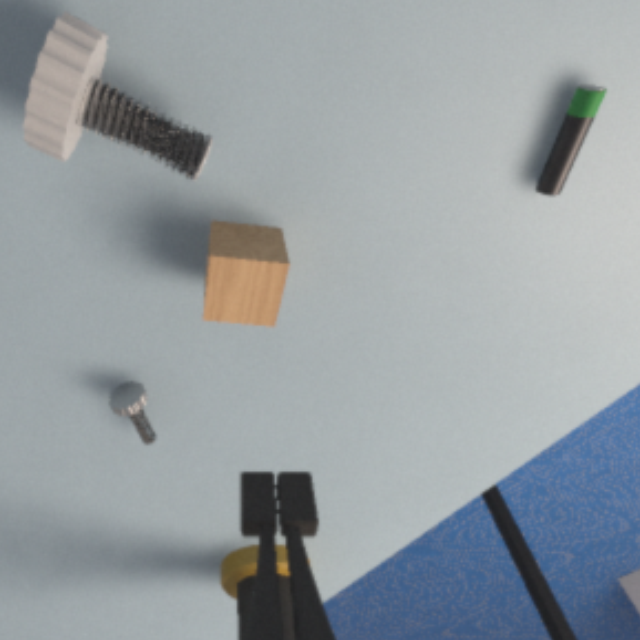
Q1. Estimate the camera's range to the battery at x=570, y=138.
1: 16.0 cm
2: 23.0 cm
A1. 2

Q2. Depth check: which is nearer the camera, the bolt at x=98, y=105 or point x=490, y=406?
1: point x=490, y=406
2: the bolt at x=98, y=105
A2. 2

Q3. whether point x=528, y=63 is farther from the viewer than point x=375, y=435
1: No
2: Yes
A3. 1

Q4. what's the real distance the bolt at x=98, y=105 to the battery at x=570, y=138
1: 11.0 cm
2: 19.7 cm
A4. 2

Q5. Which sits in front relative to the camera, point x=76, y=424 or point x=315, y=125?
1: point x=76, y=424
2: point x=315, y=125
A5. 2

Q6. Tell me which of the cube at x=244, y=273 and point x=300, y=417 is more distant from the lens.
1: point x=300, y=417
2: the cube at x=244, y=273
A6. 1

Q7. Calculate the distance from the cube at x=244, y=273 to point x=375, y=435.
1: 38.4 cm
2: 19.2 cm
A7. 2

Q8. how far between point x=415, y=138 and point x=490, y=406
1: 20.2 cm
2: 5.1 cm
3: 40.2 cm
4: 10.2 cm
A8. 1

